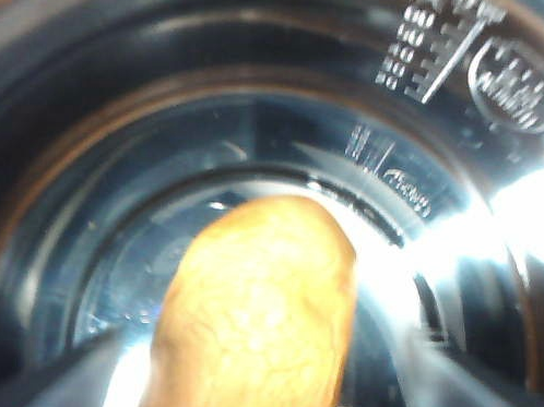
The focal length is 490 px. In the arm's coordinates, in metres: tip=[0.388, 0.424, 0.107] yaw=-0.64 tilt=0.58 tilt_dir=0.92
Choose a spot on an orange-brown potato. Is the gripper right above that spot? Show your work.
Orange-brown potato: pixel (257, 321)
Spot straight below the gripper: (264, 337)
Error right in the image ≈ -0.003 m
Error up in the image ≈ 0.002 m
Image right, in the arm's axes = (cos(yaw), sin(yaw)) = (cos(-0.64), sin(-0.64)) = (0.802, -0.597)
Image up, in the arm's axes = (-sin(yaw), cos(yaw)) = (0.597, 0.802)
Move = error right × image right + error up × image up = -0.003 × (0.802, -0.597) + 0.002 × (0.597, 0.802) = (-0.001, 0.003) m
Target = tip + move = (0.388, 0.424) + (-0.001, 0.003) = (0.387, 0.427) m
Distance to move = √((-0.001)² + 0.003²) = 0.003 m
Lined up (within 0.02 m)? 0.003 < 0.02, so yes
